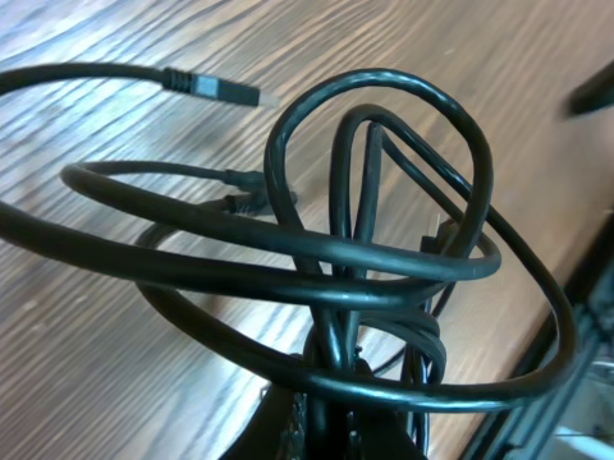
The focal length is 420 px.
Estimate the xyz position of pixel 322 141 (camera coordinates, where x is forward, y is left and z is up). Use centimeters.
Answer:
(24.6, -1.0, 5.2)

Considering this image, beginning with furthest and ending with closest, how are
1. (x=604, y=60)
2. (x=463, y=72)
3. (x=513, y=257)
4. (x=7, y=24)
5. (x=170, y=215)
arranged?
1. (x=604, y=60)
2. (x=513, y=257)
3. (x=463, y=72)
4. (x=7, y=24)
5. (x=170, y=215)

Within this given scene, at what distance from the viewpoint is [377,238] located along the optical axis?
266mm

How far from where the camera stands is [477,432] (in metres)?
0.31

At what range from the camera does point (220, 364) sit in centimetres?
22.7

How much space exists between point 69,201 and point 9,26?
7.6cm

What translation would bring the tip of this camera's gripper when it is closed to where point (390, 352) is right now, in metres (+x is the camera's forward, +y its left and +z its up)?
(0.181, -0.051, -0.048)

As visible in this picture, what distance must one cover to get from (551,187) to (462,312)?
0.14 m

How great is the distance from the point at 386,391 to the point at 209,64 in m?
0.20

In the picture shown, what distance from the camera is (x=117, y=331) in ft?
0.68

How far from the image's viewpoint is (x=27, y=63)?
7.31 inches

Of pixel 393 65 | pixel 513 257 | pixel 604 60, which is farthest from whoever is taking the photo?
pixel 604 60

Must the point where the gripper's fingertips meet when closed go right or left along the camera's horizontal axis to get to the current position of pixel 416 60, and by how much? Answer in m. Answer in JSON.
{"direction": "right", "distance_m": 0.067}

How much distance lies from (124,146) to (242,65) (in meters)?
0.07

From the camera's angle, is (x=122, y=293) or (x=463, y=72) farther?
(x=463, y=72)

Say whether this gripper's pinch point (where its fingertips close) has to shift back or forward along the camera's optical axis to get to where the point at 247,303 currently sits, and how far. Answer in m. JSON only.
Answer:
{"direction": "forward", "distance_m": 0.137}

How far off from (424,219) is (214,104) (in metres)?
0.15

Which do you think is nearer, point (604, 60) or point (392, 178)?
point (392, 178)

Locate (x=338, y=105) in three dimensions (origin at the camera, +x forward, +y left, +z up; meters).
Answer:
(0.248, -0.019, 0.075)

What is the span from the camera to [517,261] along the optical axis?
1.062ft

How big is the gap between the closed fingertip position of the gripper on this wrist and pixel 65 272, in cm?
15.3

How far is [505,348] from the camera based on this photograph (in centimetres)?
32.4

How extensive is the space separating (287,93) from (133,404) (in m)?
0.18

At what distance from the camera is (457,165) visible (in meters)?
0.29

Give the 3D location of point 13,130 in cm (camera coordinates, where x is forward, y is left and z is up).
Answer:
(18.5, 12.5, 4.2)

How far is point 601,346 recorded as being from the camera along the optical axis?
34.5 cm

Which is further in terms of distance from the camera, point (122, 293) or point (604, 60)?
point (604, 60)
